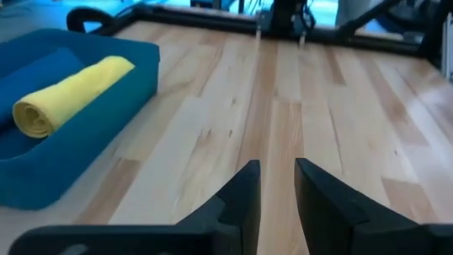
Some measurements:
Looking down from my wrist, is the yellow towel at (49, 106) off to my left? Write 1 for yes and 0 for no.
1

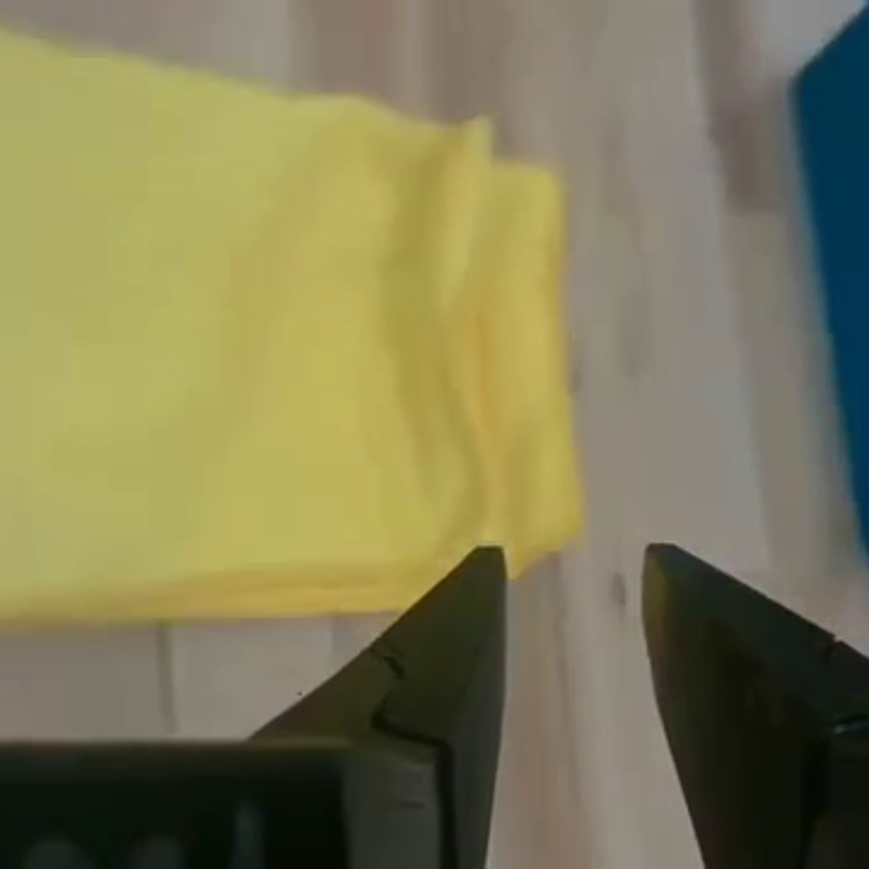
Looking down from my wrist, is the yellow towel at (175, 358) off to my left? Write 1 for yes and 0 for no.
1

